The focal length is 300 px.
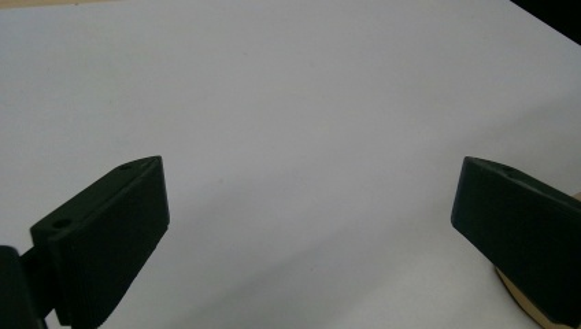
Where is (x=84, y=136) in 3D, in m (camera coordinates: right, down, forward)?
(-0.135, -0.019, 0.193)

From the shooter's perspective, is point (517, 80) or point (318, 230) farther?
point (517, 80)

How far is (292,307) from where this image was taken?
0.519ft

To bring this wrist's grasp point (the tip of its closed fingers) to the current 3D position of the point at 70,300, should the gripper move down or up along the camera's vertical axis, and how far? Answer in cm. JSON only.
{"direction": "down", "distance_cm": 2.4}

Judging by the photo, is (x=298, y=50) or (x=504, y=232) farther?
(x=298, y=50)

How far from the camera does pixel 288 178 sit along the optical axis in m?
0.20

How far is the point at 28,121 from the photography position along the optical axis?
19.1 cm

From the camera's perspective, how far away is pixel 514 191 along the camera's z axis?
0.237 feet

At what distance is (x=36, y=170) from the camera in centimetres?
17.4

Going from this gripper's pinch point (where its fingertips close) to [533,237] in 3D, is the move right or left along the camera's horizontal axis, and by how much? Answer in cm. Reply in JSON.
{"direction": "right", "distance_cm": 4.7}

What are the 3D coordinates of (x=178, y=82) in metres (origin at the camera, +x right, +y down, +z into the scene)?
(-0.089, -0.065, 0.236)

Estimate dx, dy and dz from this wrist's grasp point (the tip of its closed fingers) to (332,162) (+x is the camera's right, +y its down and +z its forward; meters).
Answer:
(0.021, -0.004, 0.108)

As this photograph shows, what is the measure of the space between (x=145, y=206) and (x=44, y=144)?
0.16 m

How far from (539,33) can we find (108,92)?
1.804 ft

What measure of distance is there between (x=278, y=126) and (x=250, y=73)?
2.51 inches

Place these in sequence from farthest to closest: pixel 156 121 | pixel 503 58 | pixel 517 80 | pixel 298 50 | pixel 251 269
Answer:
pixel 503 58, pixel 517 80, pixel 298 50, pixel 156 121, pixel 251 269

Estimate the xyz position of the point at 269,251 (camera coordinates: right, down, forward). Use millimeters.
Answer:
(-12, 50, 173)

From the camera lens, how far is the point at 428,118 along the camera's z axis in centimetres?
26.9

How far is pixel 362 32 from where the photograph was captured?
333 millimetres

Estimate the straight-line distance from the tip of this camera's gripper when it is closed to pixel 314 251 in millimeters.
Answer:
83

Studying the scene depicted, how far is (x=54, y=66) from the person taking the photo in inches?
8.73

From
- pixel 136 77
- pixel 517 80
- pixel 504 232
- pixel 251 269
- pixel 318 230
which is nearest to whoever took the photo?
pixel 504 232

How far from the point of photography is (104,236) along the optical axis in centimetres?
6.3

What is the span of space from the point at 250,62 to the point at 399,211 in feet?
0.58

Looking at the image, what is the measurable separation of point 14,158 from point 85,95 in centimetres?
6.1

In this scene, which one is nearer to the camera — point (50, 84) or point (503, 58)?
point (50, 84)

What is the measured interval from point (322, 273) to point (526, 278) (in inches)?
4.45
